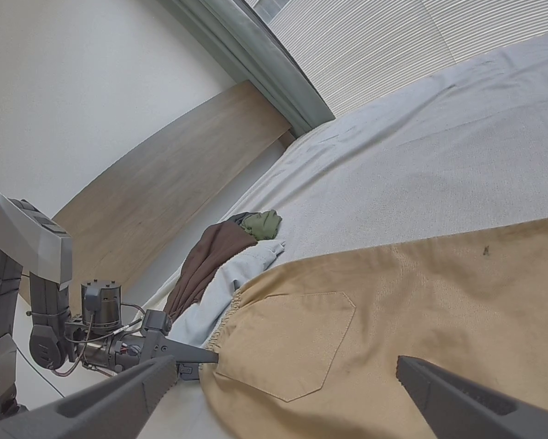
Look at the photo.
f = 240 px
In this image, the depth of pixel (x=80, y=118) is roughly 82.8 cm.
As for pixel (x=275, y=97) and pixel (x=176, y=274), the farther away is pixel (x=275, y=97).
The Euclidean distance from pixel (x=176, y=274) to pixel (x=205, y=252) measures 27.9 cm.
